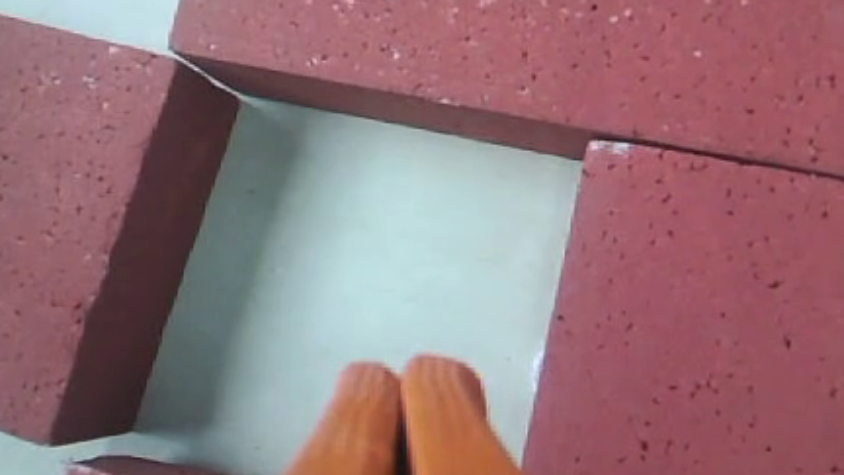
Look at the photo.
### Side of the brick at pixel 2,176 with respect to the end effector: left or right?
Left

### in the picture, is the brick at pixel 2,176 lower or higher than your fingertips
Higher

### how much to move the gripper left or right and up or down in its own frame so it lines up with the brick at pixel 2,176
123 millimeters to the left, 33 millimeters down

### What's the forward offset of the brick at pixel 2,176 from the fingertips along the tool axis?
181 millimeters

